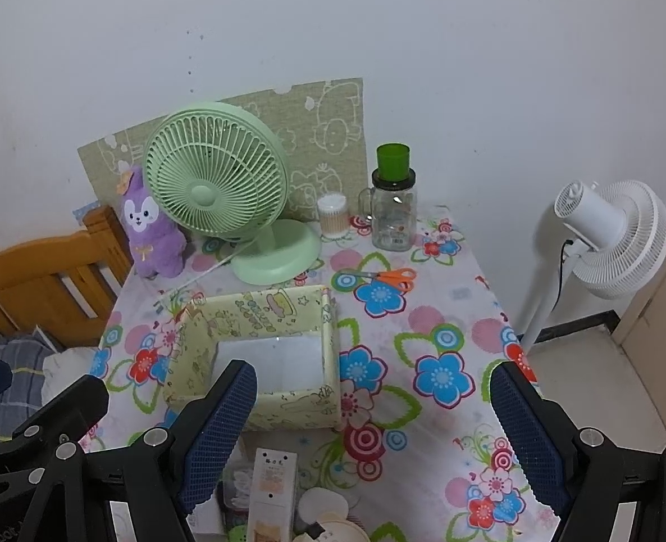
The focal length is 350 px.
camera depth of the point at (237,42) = 47.8cm.
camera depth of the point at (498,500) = 29.1cm.
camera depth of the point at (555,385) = 106.6cm.
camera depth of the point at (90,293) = 77.3cm.
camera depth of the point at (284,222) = 69.5cm.
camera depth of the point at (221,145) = 38.5cm.
